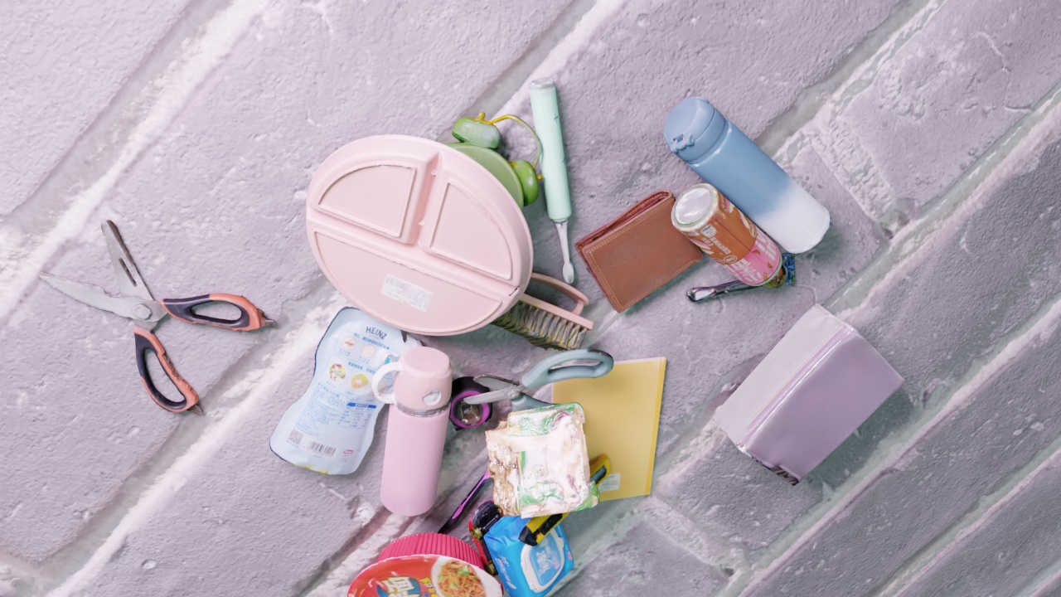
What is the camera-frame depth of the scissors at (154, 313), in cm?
76.6
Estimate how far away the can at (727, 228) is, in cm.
83.6
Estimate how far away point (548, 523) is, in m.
0.92
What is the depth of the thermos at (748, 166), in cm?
82.4
